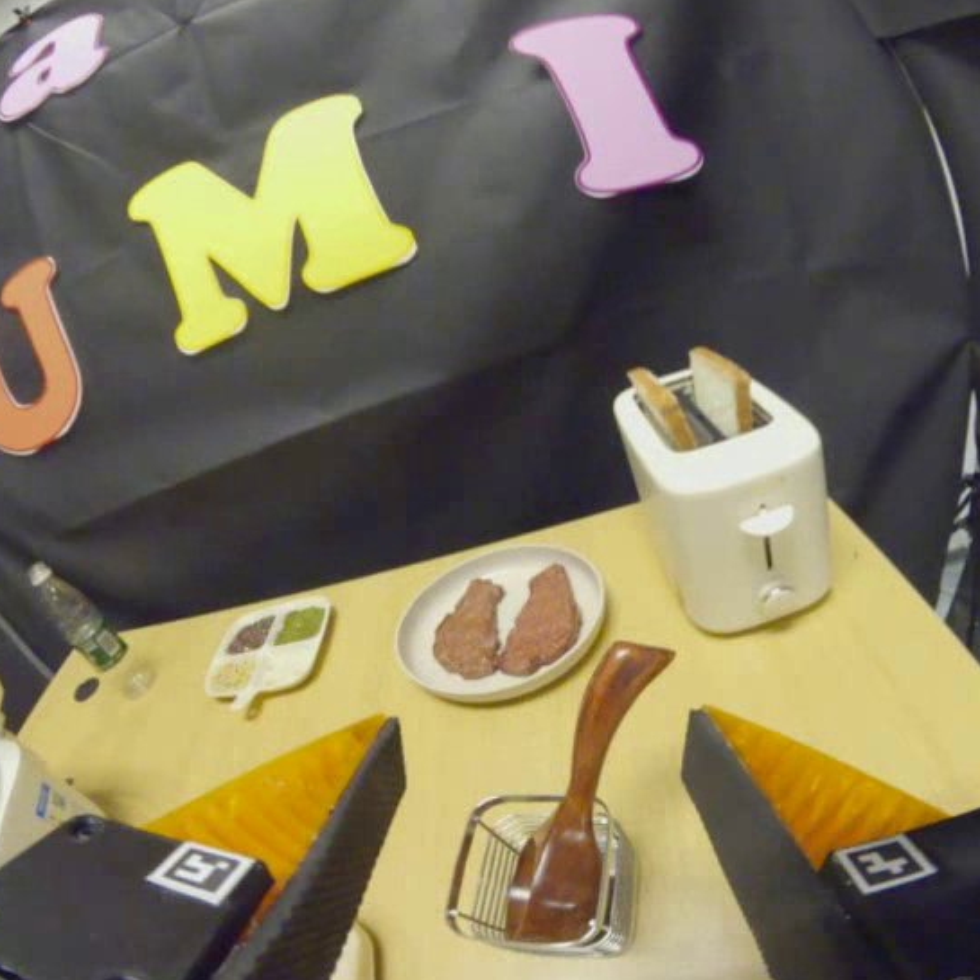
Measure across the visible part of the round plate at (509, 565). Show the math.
Actual size ≈ 20.3 cm
Edges: (397, 659), (602, 591)
Apparent size = √((602 − 397)² + (659 − 591)²) = 216 px
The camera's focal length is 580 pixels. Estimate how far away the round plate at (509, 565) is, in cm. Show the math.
Depth = focal length × actual size ÷ apparent size = 580 × 20.3 ÷ 216 = 54.5 cm
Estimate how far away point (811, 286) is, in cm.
64.4
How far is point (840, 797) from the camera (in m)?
0.09
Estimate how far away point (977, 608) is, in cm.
79.2
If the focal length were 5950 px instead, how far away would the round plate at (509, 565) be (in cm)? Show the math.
Depth = focal length × actual size ÷ apparent size = 5950 × 20.3 ÷ 216 = 559.2 cm
